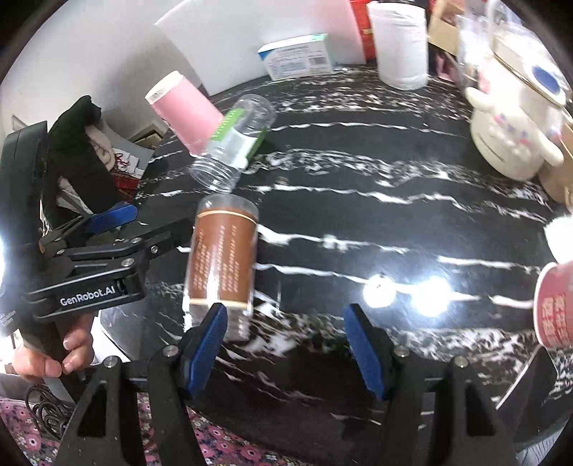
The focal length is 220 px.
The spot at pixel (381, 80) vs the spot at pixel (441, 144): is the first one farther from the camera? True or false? true
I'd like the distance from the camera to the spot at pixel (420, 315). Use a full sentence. The photo places the spot at pixel (420, 315) at a depth of 14.6cm.
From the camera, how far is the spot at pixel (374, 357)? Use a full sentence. The spot at pixel (374, 357) appears at a camera distance of 7.4cm.
